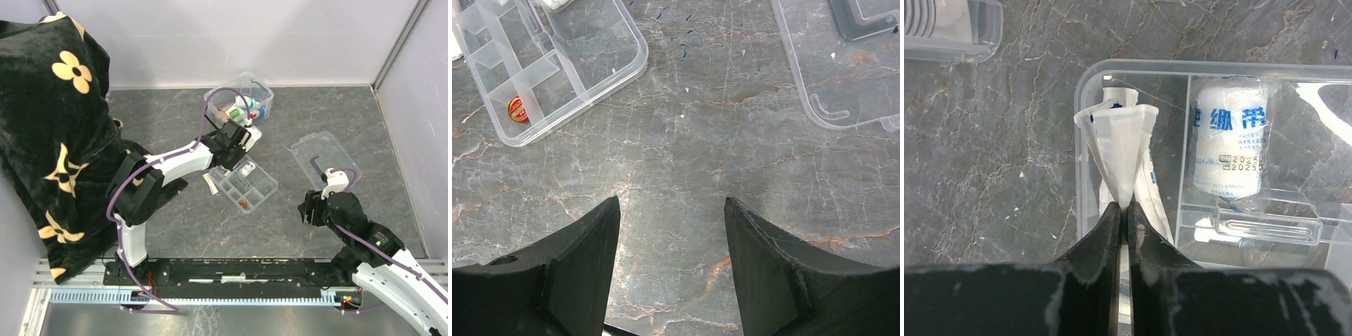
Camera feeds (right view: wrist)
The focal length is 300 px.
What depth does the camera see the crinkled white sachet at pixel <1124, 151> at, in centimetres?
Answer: approx. 14.9 cm
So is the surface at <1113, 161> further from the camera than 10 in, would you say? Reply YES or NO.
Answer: NO
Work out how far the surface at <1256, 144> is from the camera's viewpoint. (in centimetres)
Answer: approx. 14.1 cm
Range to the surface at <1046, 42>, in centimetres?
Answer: approx. 17.6 cm
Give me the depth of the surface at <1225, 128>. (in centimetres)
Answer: approx. 13.9 cm
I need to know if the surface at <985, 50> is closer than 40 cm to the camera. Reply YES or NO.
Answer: YES
